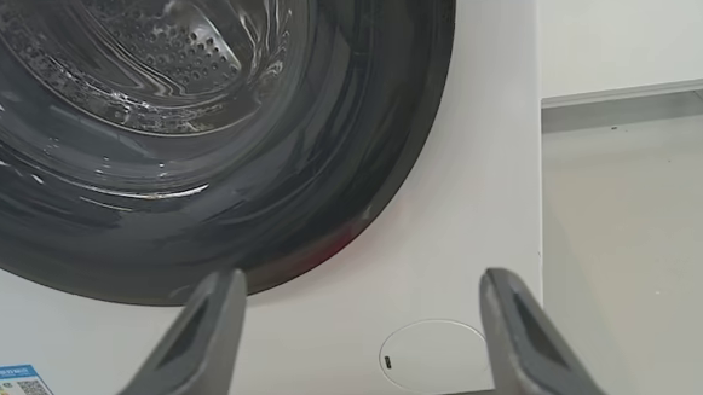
Q: how much deeper in the frame is the spot at pixel (687, 97) than the spot at pixel (574, 197)
A: 6.4 in farther.
Q: How far from the camera would you say the spot at pixel (90, 195) is?
A: 20.3 in.
Q: Range to the spot at pixel (237, 183)?
A: Approximately 19.3 in.
Q: Quick sanity check: the spot at pixel (96, 9) more than 40 in out from the camera? True or false?
A: False
